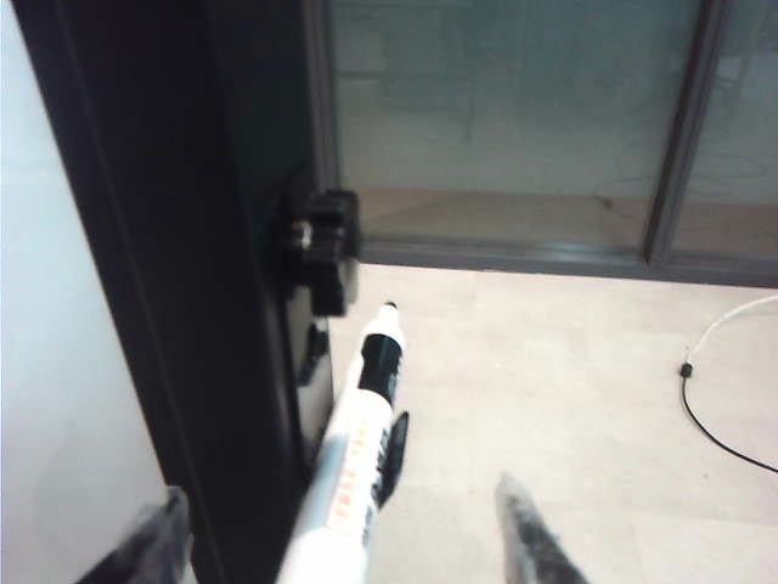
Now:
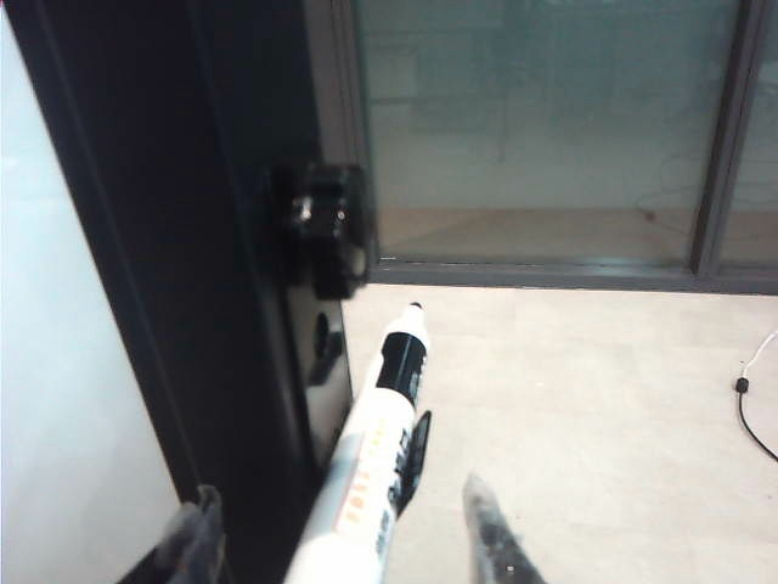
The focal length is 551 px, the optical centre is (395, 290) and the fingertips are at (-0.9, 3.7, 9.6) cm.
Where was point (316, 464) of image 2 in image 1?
[304, 461]
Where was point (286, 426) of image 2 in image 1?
[280, 427]
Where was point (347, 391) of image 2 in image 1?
[330, 390]
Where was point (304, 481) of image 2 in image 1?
[293, 476]
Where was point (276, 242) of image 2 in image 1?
[277, 262]
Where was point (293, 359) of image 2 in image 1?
[289, 367]
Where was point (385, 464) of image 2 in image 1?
[368, 463]
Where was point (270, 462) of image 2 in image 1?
[264, 462]
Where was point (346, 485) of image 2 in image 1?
[334, 483]
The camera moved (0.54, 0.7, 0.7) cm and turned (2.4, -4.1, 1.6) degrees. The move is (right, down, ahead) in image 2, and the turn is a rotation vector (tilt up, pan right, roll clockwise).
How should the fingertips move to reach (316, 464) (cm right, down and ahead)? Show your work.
Match in image 1: (304, 461)
Lens distortion: small
With the camera's turn undone = (304, 461) rotated by (-2.4, 4.1, -1.6) degrees = (348, 487)
Disparity in x = 348 - 316 = 32 px
Pixels from centre = 348 - 395 = -47 px
Depth = (focal length × move right - pixels from centre × move ahead) / disparity = (551 × 0.54 - (-47) × 0.7) / 32 = (297.54 - (-32.9)) / 32 = 330.44 / 32 = 10.3 cm
Right of the camera = (x - centre x) × depth / focal length = (316 - 395) × 10.3 / 551 = -1.5 cm
Down from the camera = (y - centre y) × depth / focal length = (464 - 290) × 10.3 / 551 = 3.3 cm
From the fingertips = (right, down, depth) - fingertips = (-1.5, 3.3, 10.3) - (-0.9, 3.7, 9.6) = (-0.6, -0.4, 0.7) cm
Between the fingers? maybe
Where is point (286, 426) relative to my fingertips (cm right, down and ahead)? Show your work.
Match in image 1: (280, 427)
Lens distortion: small
With the camera's turn undone = (280, 427) rotated by (-2.4, 4.1, -1.6) degrees = (324, 453)
Disparity in x = 324 - 286 = 38 px
Pixels from centre = 324 - 395 = -71 px
Depth = (focal length × move right - pixels from centre × move ahead) / disparity = (551 × 0.54 - (-71) × 0.7) / 38 = (297.54 - (-49.7)) / 38 = 347.24 / 38 = 9.1 cm
Right of the camera = (x - centre x) × depth / focal length = (286 - 395) × 9.1 / 551 = -1.8 cm
Down from the camera = (y - centre y) × depth / focal length = (426 - 290) × 9.1 / 551 = 2.2 cm
From the fingertips = (right, down, depth) - fingertips = (-1.8, 2.2, 9.1) - (-0.9, 3.7, 9.6) = (-0.9, -1.5, -0.5) cm
Between the fingers? maybe
